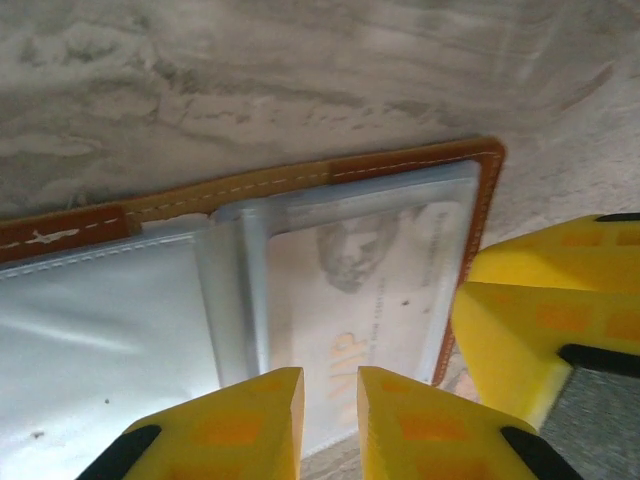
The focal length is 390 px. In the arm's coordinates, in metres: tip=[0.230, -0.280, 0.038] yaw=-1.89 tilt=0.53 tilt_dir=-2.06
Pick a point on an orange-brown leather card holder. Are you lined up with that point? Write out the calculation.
Orange-brown leather card holder: at (405, 160)
Going straight down, the gripper lands at: (301, 347)
Gap right in the picture ≈ 0.034 m
Gap up in the picture ≈ 0.044 m
Picture right, in the arm's axes = (cos(yaw), sin(yaw)) = (cos(-1.89), sin(-1.89)) = (-0.314, -0.949)
Picture up, in the arm's axes = (-sin(yaw), cos(yaw)) = (0.949, -0.314)
Move = gap right · picture right + gap up · picture up = 0.034 · (-0.314, -0.949) + 0.044 · (0.949, -0.314) = (0.031, -0.046) m
Target = tip + move = (0.230, -0.280) + (0.031, -0.046) = (0.261, -0.326) m
Length of the move = √(0.031² + (-0.046)²) = 0.055 m
Lined up (within 0.02 m)? 0.055 ≥ 0.02, so no
